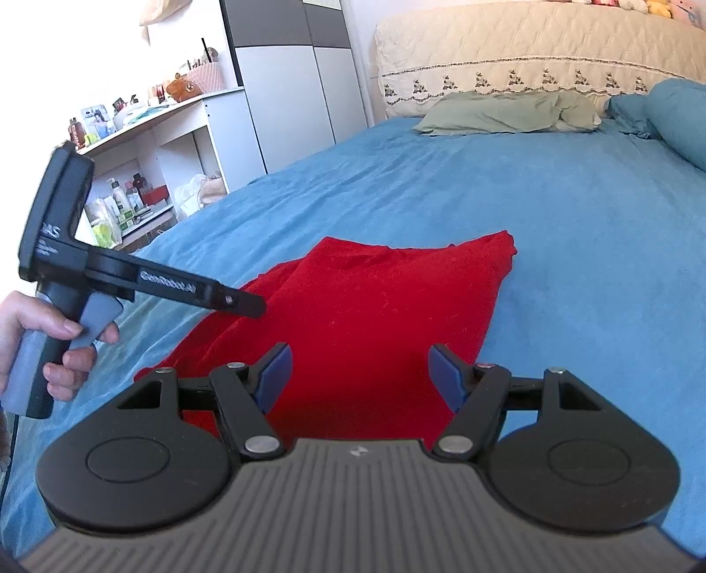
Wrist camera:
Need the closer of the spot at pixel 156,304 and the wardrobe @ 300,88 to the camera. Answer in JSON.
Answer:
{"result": "spot at pixel 156,304"}
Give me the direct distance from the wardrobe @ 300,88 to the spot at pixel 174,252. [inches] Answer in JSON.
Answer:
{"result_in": 41.8}
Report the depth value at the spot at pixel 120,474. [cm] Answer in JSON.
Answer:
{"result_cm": 3.9}
